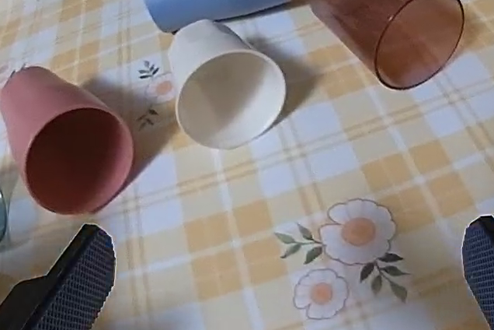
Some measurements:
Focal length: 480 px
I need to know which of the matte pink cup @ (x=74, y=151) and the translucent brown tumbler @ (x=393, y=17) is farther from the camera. Looks like the matte pink cup.
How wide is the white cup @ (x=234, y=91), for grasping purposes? I'd say 0.076 metres.
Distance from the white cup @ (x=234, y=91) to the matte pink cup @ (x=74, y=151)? Roughly 0.119 metres.
